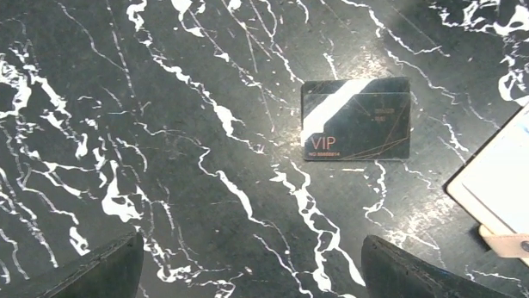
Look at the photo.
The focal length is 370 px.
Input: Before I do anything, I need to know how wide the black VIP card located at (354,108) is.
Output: I'd say 8.6 cm.
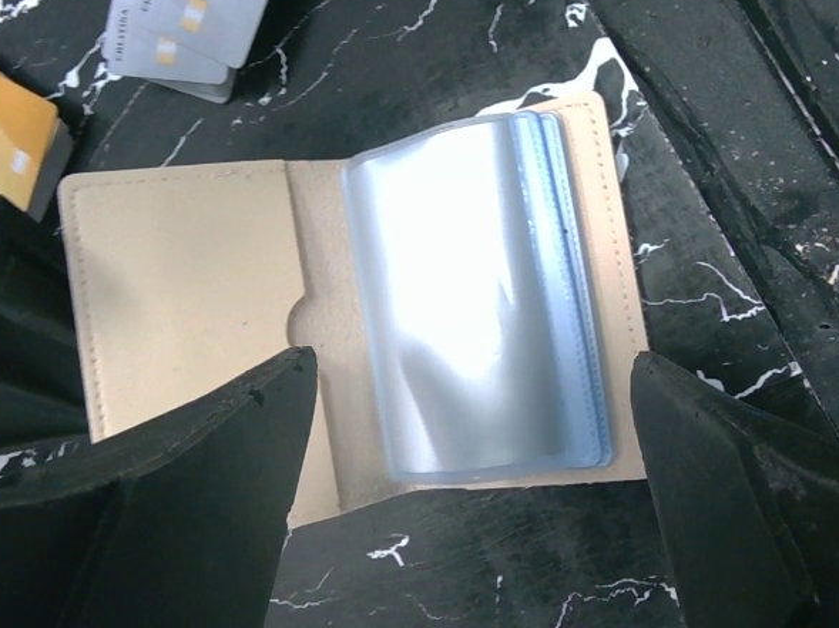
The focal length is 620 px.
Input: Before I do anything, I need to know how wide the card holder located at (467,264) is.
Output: I'd say 6.4 cm.
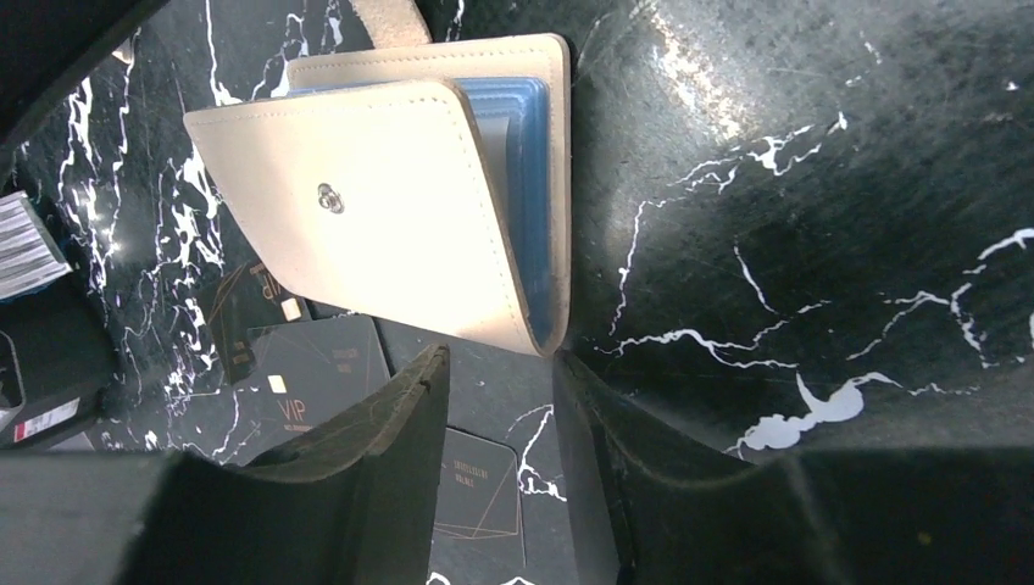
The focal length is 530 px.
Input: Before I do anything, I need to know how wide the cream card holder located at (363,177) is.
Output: I'd say 7.6 cm.
